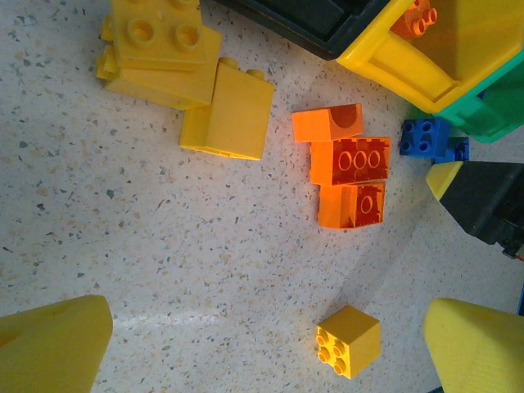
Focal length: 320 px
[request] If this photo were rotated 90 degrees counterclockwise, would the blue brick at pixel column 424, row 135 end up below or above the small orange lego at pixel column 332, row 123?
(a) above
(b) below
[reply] a
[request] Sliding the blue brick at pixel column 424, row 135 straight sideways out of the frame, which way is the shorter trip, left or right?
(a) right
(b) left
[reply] a
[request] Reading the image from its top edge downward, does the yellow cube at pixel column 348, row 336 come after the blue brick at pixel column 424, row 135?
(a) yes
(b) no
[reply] a
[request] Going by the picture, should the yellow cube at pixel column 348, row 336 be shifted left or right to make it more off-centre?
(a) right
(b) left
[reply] a
